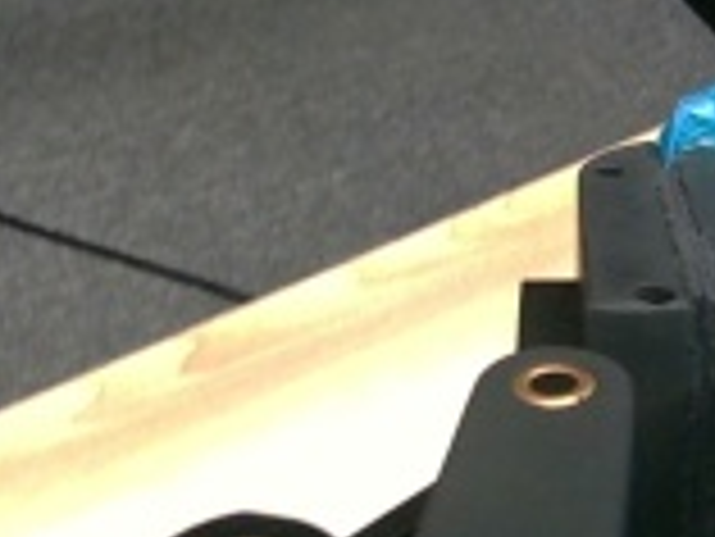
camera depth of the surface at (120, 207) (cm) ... 119
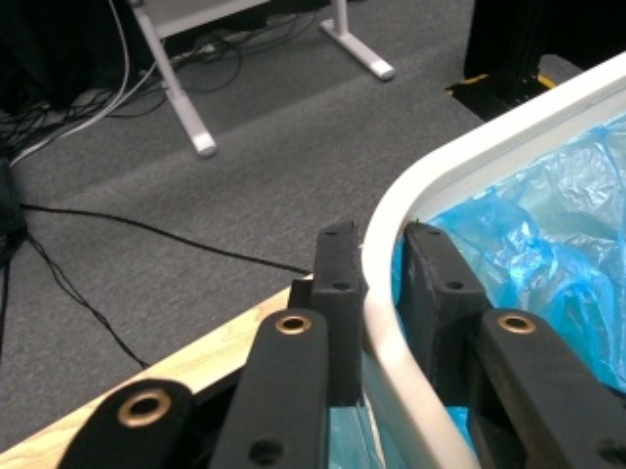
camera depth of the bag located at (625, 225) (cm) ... 14
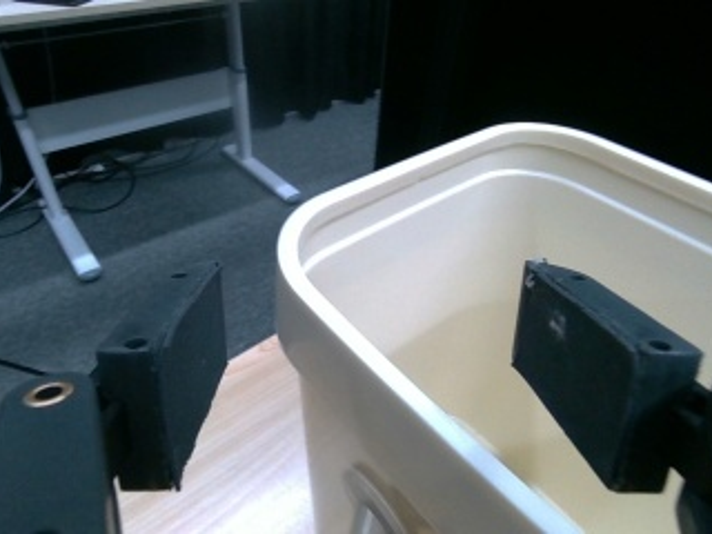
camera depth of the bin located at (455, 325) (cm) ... 28
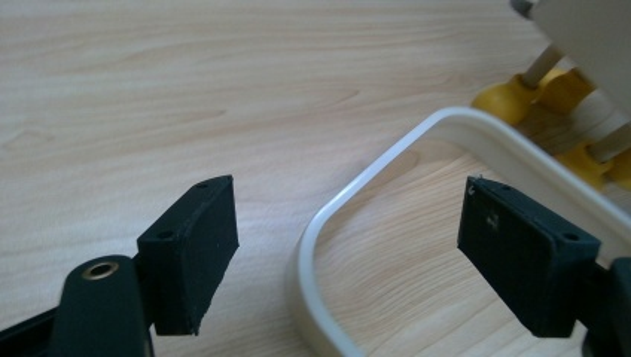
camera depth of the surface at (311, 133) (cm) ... 21
